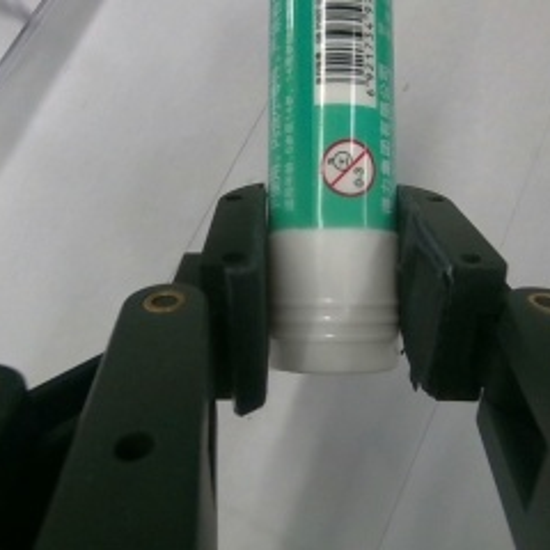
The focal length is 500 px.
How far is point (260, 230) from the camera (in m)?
0.081
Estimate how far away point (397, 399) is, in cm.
14.8
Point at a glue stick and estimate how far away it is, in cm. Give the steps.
Location: (331, 104)
Edges: (270, 187), (394, 185)
Apparent size = √((394 - 270)² + (187 - 185)²) = 124 px
True size ≈ 2.1 cm
Distance = focal length · true size / apparent size = 500 · 2.1 / 124 = 8.5 cm
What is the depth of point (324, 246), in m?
0.080
